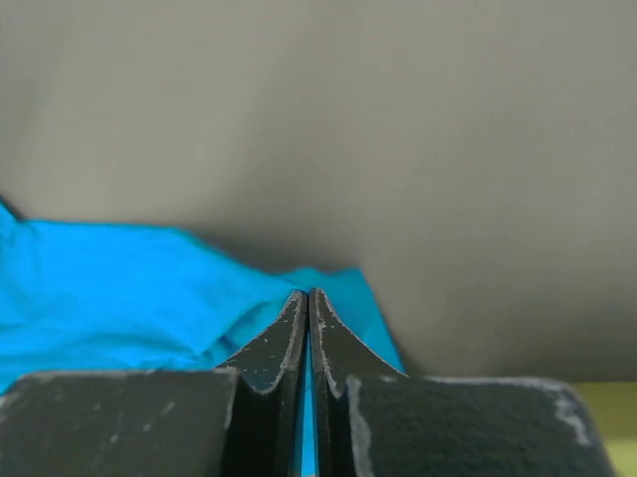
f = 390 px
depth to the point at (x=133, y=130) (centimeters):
34.3
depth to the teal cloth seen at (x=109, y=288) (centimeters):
33.0
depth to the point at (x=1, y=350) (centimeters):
32.6
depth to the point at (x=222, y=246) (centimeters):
32.6
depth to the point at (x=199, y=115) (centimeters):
34.0
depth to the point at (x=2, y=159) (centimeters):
35.0
